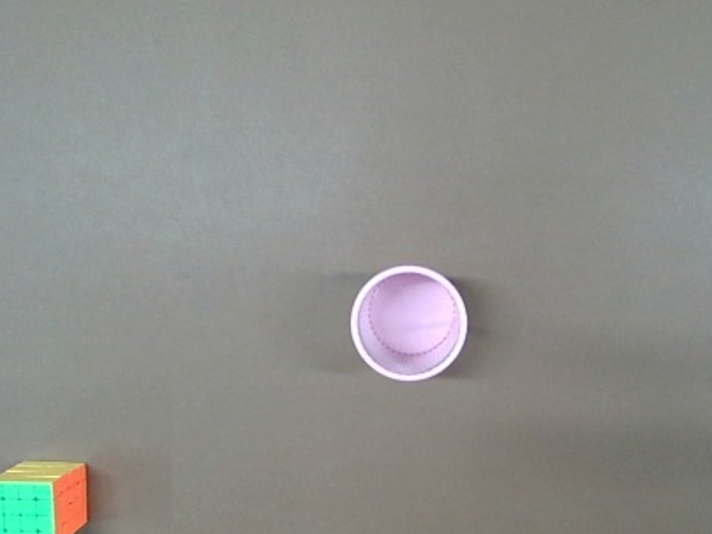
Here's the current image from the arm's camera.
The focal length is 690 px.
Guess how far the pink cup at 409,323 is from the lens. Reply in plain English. The pink cup at 409,323 sits 24.4 inches from the camera.
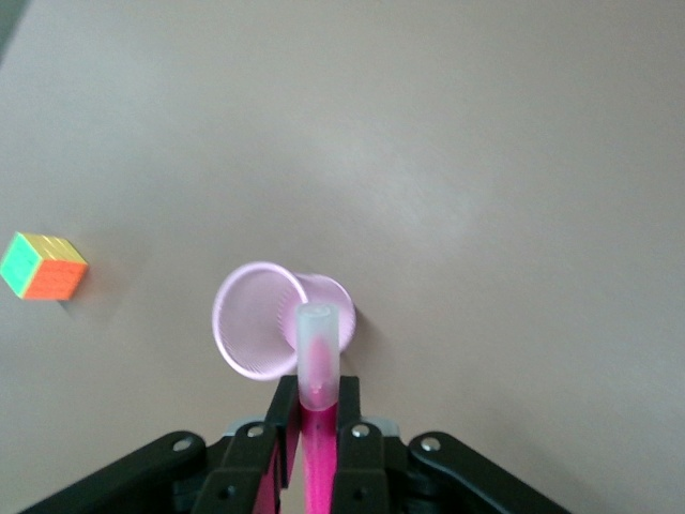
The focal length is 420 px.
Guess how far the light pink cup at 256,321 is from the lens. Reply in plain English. The light pink cup at 256,321 sits 15.2 inches from the camera.
